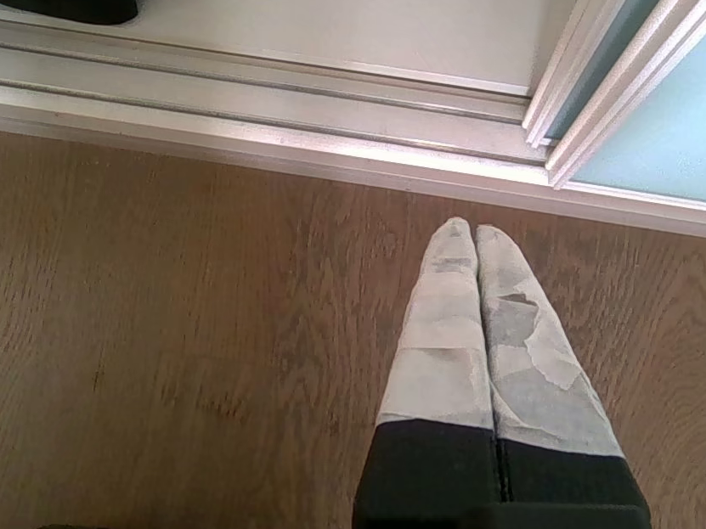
Kindly provide the distance between pixel [0, 227] and pixel [373, 351]. Use inches. A rough figure will do. Format: JSON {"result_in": 18}
Kindly provide the distance between pixel [533, 42] and pixel [251, 158]. Use inches. A rough figure will do. Format: JSON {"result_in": 13}
Kindly provide the distance between pixel [297, 244] and pixel [36, 510]. Use inches. A rough figure will do. Format: JSON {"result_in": 16}
Is the gap between the camera and pixel [297, 244] smaller than 12 in? Format: JSON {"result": false}
How far into the scene is pixel [373, 351], counting from the camera? Use inches. A rough figure will do. Format: JSON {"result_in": 25}
What depth does the camera see pixel [533, 42] at? Use inches. A rough figure will do. Format: JSON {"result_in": 22}
Tell me how far into the scene pixel [0, 227] sits, measured from the camera. Use inches. A rough figure will do. Format: JSON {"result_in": 27}
